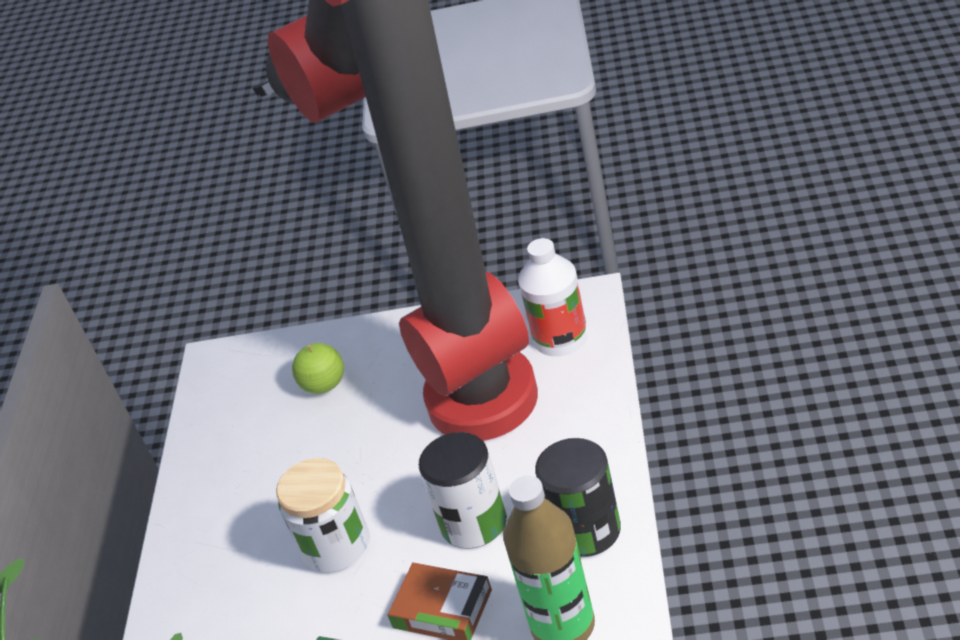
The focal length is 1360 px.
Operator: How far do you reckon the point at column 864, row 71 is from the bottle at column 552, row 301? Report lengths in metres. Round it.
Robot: 1.8 m.
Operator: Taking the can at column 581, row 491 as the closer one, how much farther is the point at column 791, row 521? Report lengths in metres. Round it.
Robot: 0.9 m.
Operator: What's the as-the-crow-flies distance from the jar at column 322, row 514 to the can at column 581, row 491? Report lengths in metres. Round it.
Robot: 0.3 m.
